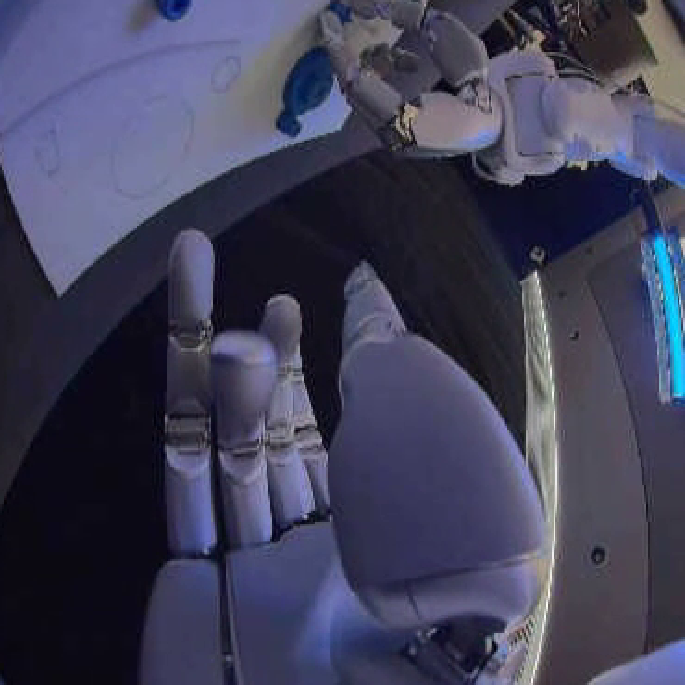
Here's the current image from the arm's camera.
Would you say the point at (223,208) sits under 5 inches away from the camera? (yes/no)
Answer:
no
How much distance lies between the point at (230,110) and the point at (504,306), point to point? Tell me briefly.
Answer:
About 90.7 inches apart.
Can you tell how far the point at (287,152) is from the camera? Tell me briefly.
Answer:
About 12.1 inches from the camera.
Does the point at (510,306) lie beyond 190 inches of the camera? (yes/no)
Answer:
no
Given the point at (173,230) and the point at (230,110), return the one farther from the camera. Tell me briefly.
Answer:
It's the point at (173,230).
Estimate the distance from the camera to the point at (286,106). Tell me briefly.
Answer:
The point at (286,106) sits about 7.9 inches away.
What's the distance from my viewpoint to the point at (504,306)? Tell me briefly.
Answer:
74.9 inches from the camera.
